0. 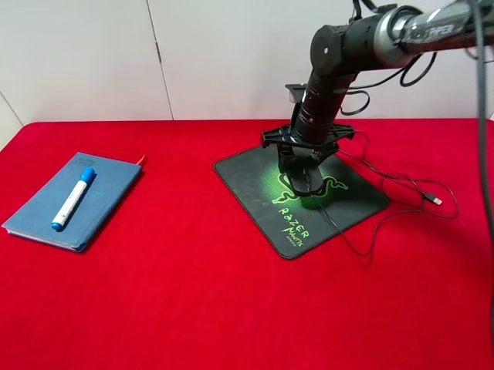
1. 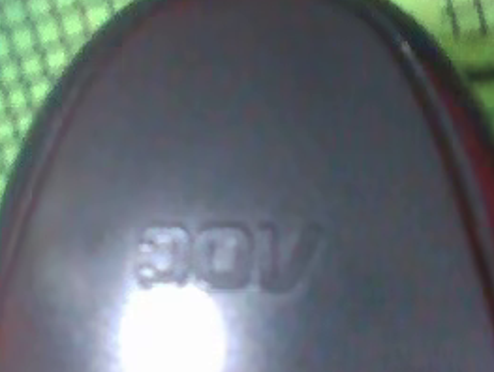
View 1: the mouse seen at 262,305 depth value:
107 millimetres.
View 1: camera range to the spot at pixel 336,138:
108 millimetres.
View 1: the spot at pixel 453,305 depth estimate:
105 millimetres.
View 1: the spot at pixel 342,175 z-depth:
107 millimetres.
